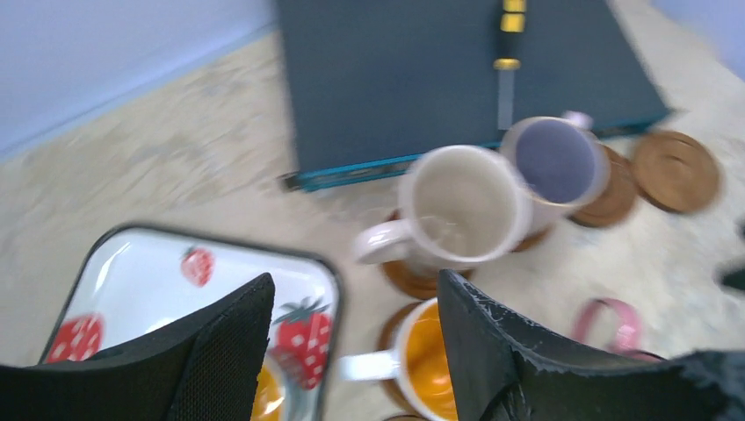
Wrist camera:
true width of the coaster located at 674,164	10.5 centimeters.
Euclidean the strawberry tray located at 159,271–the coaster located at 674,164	61.0 centimeters.
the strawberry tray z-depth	39.2 centimeters.
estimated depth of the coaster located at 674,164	46.0 centimeters.
